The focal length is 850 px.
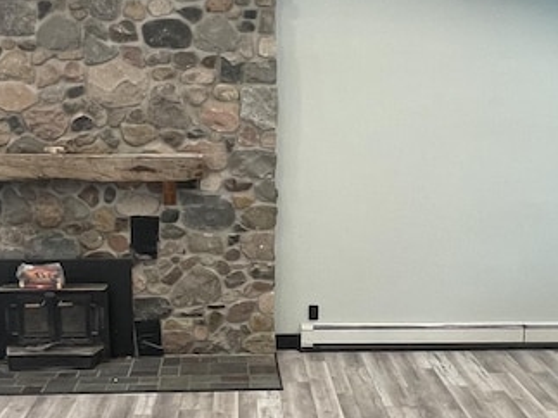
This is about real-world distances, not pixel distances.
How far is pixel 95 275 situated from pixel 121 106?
119 centimetres

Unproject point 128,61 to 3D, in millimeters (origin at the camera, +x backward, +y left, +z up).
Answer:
(-5849, 1010, 990)

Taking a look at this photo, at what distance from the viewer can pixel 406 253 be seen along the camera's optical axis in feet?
20.4

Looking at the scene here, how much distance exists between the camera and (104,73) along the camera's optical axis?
5845 mm

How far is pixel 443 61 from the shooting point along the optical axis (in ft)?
19.9

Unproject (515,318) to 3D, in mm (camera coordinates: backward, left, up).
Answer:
(-6321, -1790, -828)

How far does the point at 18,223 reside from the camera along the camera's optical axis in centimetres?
594

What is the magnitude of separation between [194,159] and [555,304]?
2905 mm

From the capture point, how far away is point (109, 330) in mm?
6005

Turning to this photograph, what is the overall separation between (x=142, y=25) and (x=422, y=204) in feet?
7.64

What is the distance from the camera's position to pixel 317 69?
603cm

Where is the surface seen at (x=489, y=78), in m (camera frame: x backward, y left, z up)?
(-6.11, -1.51, 0.93)

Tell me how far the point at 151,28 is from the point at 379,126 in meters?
1.71

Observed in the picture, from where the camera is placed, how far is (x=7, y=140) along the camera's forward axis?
19.2ft

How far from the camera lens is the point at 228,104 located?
5.89 meters

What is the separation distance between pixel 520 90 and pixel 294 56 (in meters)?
1.65

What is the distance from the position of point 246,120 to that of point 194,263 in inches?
42.1

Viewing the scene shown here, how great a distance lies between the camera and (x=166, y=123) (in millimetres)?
5902
